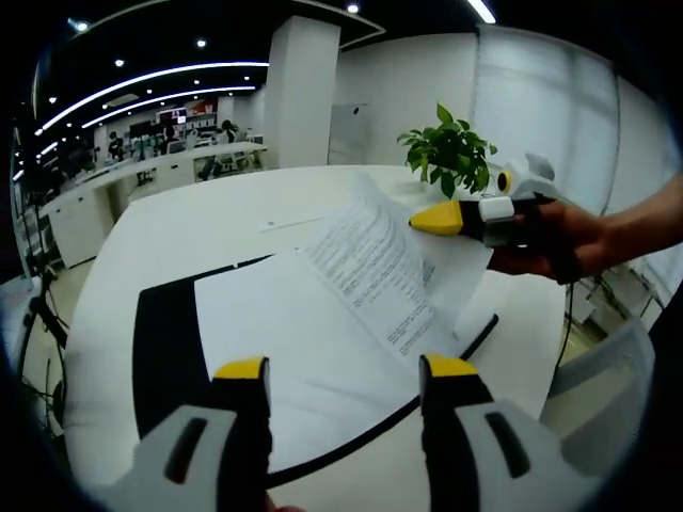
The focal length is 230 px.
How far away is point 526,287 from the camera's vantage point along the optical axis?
0.365 m

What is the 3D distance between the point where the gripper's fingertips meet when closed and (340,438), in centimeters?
10.5

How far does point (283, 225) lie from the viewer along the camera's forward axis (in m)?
0.486

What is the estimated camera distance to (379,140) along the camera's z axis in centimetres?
290.1

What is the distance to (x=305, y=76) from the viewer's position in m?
2.096

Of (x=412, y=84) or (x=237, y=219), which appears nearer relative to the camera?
(x=237, y=219)

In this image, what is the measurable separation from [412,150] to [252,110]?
7.055 m

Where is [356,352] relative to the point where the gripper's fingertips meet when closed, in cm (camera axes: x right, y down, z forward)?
(1.0, 4.7, 11.4)

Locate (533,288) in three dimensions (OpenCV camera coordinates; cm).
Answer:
(41.6, 7.1, 36.2)

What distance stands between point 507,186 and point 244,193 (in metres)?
0.711

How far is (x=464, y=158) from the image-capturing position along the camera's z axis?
651 mm

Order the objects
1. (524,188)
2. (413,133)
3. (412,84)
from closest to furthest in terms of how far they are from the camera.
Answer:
(524,188) < (413,133) < (412,84)

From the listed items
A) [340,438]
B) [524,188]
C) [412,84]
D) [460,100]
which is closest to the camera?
[340,438]

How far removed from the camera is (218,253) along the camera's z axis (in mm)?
374

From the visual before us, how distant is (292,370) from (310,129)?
2995 millimetres

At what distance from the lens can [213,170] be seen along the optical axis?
3917mm

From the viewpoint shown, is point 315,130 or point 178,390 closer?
point 178,390

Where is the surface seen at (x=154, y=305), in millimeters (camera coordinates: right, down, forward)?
(-284, 74, 241)

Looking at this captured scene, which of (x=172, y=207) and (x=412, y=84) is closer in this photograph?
(x=172, y=207)

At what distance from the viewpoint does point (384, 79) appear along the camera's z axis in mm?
2452

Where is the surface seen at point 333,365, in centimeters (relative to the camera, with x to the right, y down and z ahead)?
(-1.1, 11.3, 21.4)

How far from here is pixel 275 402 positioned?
0.172 meters

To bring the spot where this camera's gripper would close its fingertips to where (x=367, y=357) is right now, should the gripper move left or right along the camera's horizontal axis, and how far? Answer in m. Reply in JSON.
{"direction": "right", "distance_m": 0.022}

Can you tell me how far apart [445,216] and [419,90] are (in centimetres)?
296.6

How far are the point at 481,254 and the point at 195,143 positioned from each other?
11.311 ft

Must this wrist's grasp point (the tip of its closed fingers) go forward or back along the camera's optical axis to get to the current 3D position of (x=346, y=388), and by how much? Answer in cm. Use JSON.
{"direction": "forward", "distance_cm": 7.7}

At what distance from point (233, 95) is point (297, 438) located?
7701 mm
